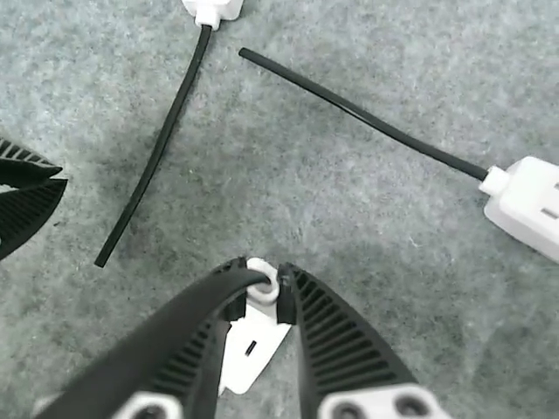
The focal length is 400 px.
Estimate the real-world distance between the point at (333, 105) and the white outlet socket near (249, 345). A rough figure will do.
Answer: 5 inches.
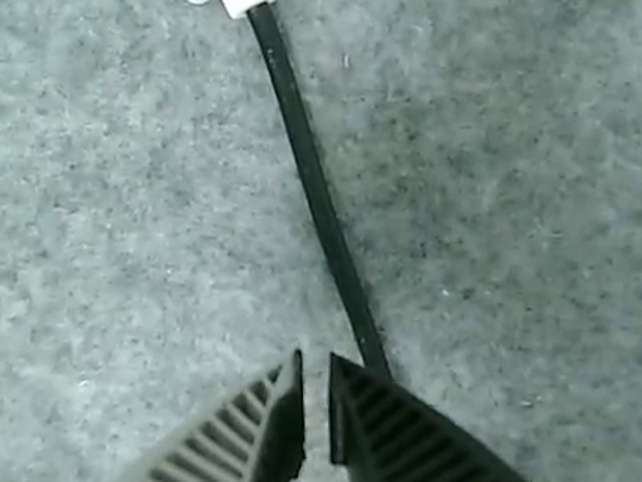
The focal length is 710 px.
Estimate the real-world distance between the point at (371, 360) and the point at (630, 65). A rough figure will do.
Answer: 3 inches.
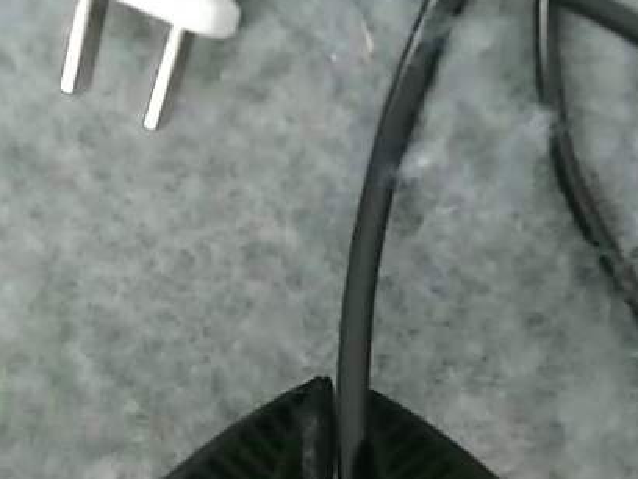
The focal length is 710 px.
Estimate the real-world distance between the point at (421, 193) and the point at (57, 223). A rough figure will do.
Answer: 3 inches.
